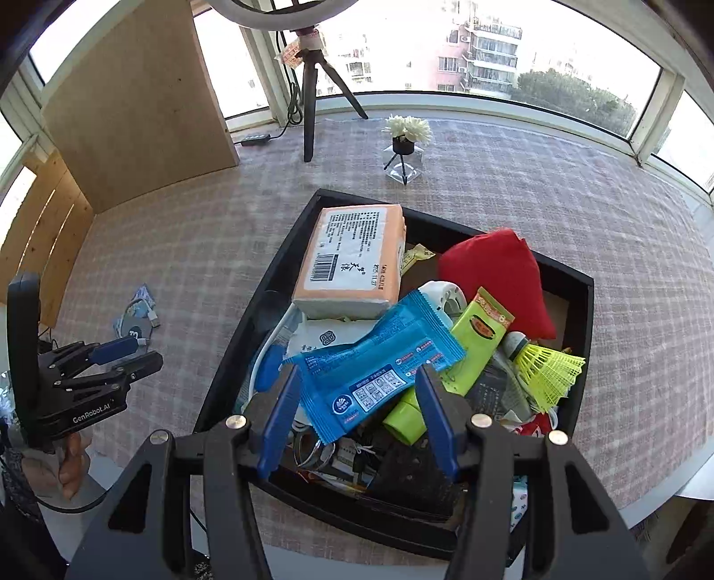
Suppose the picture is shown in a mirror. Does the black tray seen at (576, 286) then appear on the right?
no
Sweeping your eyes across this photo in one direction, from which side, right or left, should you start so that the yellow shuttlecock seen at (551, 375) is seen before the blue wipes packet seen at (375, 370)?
right
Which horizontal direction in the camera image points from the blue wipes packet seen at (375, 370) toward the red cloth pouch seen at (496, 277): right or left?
right
